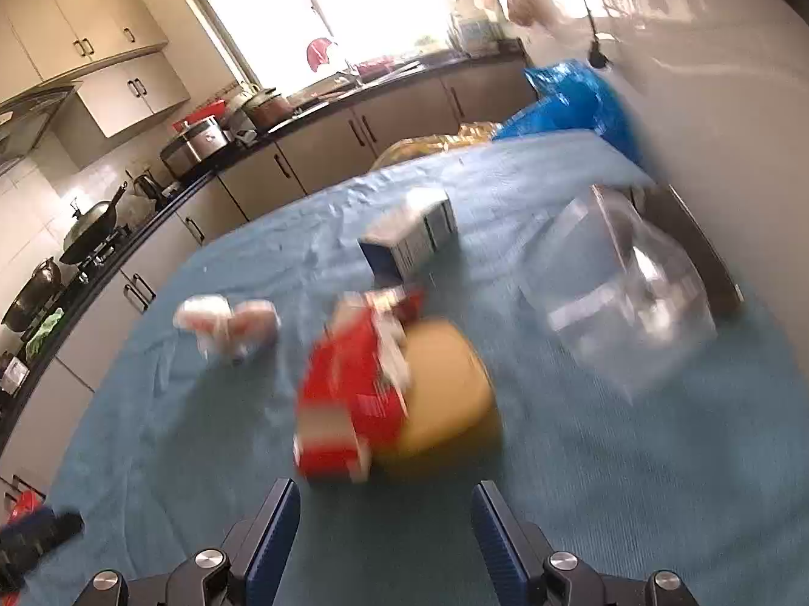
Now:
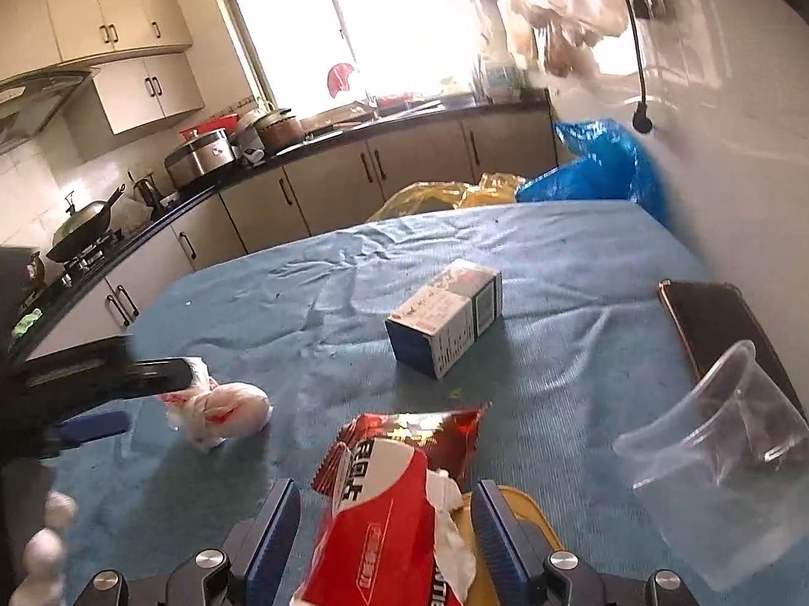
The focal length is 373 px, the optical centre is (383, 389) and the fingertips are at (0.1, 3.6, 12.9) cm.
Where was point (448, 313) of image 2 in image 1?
[405, 230]
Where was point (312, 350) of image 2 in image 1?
[310, 277]
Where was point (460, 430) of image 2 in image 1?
[409, 300]
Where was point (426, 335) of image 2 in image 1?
[388, 247]
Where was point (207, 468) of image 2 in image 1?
[232, 375]
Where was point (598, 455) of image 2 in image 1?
[527, 315]
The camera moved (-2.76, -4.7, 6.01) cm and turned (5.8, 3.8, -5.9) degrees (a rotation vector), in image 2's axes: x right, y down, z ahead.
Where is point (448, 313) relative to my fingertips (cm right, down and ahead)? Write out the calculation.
In image 1: (405, 230)
Lens distortion: small
Without the rotation = (405, 230) rotated by (-5.8, -3.8, 5.9) degrees = (394, 275)
Disparity in x = 394 - 448 = -54 px
Pixels from centre = 394 - 383 = 11 px
Depth = (focal length * move right - pixels from centre * move ahead) / disparity = (373 * (-2.76) - 11 * 6.01) / (-54) = (-1029.48 - 66.11) / (-54) = -1095.59 / (-54) = 20.3 cm
Right of the camera = (x - centre x) * depth / focal length = (448 - 383) * 20.3 / 373 = 3.5 cm
Down from the camera = (y - centre y) * depth / focal length = (313 - 389) * 20.3 / 373 = -4.1 cm
From the fingertips = (right, down, depth) - fingertips = (3.5, -4.1, 20.3) - (0.1, 3.6, 12.9) = (3.4, -7.7, 7.4) cm
Between the fingers? no
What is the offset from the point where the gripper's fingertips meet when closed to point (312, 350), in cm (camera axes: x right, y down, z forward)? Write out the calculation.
In image 1: (310, 277)
Lens distortion: too large to triangulate
Estimated depth ≈ 27.2 cm
Right of the camera = (x - centre x) * depth / focal length = (312 - 383) * 27.2 / 373 = -5.2 cm
Down from the camera = (y - centre y) * depth / focal length = (350 - 389) * 27.2 / 373 = -2.8 cm
From the fingertips = (right, down, depth) - fingertips = (-5.2, -2.8, 27.2) - (0.1, 3.6, 12.9) = (-5.3, -6.4, 14.3) cm
Between the fingers? no
